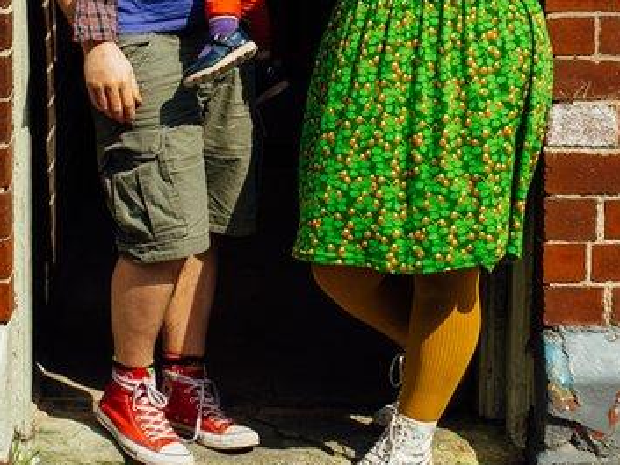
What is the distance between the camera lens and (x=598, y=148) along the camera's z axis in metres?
3.86

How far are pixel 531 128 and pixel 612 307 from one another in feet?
1.63

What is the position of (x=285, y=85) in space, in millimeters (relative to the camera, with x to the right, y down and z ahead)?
(-65, -389, 4295)

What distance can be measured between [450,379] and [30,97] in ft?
4.11

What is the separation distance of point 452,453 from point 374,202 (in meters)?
0.78

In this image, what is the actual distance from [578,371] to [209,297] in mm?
959

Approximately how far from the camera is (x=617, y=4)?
3799 millimetres

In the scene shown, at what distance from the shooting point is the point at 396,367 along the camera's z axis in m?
4.47

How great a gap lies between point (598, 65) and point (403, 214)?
602 mm

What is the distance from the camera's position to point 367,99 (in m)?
3.66

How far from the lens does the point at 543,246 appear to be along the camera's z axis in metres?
3.90

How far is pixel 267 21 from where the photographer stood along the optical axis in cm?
429

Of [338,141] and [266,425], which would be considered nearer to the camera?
[338,141]

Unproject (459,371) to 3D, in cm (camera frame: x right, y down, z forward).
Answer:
(35, 33, 391)

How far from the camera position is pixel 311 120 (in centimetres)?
383

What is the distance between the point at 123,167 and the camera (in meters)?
3.90

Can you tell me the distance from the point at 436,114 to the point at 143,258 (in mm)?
816

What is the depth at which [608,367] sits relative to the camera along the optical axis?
390 cm

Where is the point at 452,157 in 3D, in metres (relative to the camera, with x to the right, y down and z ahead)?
(0.32, -0.17, 3.64)

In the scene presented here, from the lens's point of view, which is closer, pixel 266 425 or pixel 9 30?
pixel 9 30
